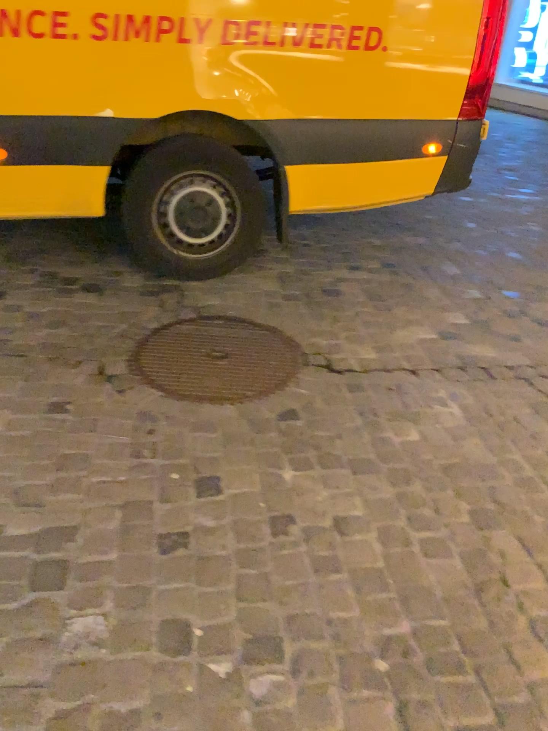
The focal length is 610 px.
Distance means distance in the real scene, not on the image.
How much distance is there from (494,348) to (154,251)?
1.77m

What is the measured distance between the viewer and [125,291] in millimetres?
3008

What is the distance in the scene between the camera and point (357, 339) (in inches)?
107

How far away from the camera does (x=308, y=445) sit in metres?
2.04

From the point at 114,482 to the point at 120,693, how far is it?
2.20ft

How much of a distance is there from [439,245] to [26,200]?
241cm

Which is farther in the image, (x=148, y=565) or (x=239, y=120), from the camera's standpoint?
(x=239, y=120)

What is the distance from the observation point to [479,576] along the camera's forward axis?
5.17 ft

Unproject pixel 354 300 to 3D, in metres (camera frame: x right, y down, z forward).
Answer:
(0.41, -0.29, 3.08)

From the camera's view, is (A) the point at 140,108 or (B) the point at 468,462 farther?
(A) the point at 140,108

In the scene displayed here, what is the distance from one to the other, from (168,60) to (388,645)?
7.74ft

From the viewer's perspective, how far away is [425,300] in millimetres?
3123

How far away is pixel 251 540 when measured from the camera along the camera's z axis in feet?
5.42

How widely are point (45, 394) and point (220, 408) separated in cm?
64

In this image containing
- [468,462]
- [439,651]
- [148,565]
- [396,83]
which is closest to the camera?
[439,651]

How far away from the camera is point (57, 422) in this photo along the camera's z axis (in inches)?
81.1

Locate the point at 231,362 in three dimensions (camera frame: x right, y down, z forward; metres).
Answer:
(-0.17, 0.02, 2.51)

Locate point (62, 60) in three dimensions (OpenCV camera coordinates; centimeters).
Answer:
(-86, -121, 247)

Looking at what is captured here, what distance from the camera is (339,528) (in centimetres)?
170

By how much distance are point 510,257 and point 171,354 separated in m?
2.33

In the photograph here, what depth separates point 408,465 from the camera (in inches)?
77.4

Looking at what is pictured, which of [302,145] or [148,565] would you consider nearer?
[148,565]

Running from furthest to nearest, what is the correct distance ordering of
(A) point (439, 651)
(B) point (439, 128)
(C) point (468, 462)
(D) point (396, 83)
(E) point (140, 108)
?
1. (B) point (439, 128)
2. (D) point (396, 83)
3. (E) point (140, 108)
4. (C) point (468, 462)
5. (A) point (439, 651)
